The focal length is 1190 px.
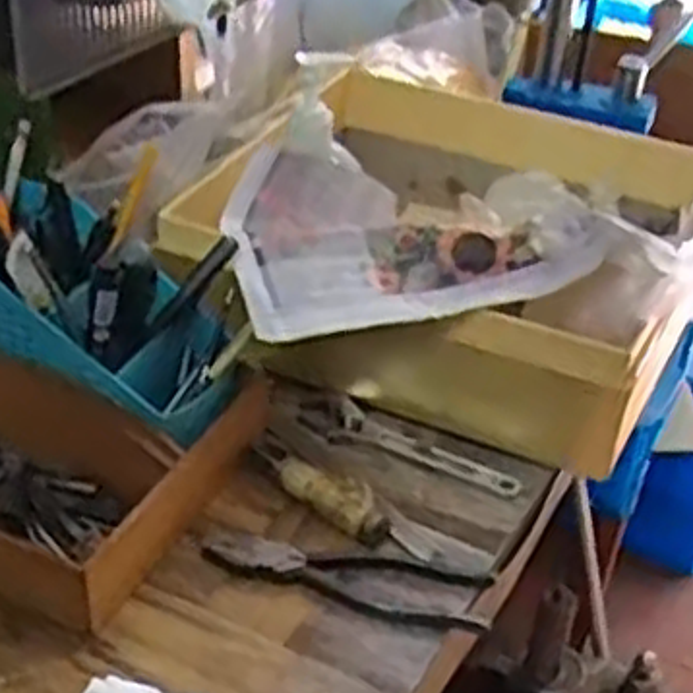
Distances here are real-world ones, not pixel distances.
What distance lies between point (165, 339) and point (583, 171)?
0.377 m

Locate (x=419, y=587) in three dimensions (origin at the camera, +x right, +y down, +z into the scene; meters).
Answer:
(0.039, 0.130, 0.633)

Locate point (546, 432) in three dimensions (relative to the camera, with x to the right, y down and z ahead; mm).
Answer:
(125, 55, 750)

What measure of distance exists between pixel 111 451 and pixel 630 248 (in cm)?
31.4

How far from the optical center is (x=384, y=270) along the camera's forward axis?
2.297ft

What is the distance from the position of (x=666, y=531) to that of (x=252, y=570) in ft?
3.872

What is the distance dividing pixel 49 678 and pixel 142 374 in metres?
0.209

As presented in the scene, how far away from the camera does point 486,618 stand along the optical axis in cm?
62.5

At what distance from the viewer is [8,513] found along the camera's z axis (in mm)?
632

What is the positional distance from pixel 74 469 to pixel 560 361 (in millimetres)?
283

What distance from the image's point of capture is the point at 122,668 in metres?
0.577

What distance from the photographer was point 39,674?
1.863 ft

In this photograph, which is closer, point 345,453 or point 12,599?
point 12,599

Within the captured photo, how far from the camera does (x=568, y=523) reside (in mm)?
1093

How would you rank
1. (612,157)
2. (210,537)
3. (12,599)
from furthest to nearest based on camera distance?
(612,157)
(210,537)
(12,599)

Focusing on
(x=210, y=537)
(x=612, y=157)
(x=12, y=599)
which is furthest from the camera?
(x=612, y=157)

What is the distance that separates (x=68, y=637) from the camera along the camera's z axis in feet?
1.920

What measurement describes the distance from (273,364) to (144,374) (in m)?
0.098

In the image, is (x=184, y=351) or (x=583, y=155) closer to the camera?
(x=184, y=351)

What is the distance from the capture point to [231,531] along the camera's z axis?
0.666 m

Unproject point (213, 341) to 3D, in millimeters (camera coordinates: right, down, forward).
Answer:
(-79, -2, 708)

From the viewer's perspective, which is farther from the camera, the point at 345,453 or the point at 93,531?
the point at 345,453

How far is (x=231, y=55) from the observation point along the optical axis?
156.3cm
